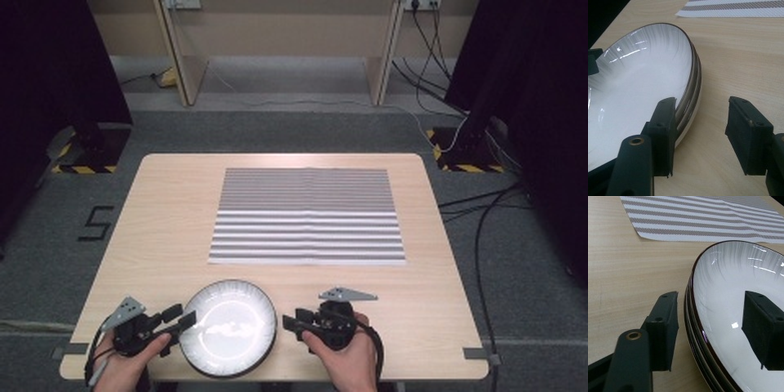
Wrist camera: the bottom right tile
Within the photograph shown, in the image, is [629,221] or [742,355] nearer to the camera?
[742,355]

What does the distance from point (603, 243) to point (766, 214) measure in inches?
16.64

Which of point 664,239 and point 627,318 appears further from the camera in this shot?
point 664,239

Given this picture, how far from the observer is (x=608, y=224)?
0.211 metres

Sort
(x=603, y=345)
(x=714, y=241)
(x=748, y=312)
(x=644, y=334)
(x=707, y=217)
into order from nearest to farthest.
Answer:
(x=644, y=334)
(x=748, y=312)
(x=603, y=345)
(x=714, y=241)
(x=707, y=217)

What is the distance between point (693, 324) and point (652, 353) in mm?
28

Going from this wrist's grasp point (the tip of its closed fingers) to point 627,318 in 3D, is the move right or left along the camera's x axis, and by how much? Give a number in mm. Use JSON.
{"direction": "left", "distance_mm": 63}

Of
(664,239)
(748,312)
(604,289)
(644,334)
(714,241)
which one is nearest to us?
(644,334)

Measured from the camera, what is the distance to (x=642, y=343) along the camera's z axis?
6.3 cm

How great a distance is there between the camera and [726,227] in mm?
310

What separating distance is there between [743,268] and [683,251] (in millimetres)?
78

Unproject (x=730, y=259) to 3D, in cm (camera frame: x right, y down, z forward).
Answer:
(4.8, -3.7, 18.6)

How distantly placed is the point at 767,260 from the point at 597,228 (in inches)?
7.73

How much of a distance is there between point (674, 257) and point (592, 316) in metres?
0.110

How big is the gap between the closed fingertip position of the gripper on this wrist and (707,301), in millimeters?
45

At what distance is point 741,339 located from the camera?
150 millimetres

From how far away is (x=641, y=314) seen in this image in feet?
0.485

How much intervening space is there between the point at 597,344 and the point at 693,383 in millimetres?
71

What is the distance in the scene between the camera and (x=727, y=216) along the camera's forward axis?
0.342 m

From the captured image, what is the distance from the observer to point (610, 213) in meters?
0.225

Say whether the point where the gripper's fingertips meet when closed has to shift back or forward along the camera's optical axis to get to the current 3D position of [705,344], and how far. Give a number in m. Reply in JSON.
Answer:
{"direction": "back", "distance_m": 0.030}

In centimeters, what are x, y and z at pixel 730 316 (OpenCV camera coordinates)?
(4.1, 2.1, 16.1)

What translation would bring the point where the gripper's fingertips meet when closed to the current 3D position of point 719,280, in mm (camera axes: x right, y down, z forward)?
(17, -21, 62)

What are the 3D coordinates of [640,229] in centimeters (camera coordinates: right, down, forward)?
(-5.6, -7.9, 22.3)

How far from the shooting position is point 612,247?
7.35 inches

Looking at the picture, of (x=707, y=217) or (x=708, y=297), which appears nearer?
(x=708, y=297)

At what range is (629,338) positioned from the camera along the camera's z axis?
66mm
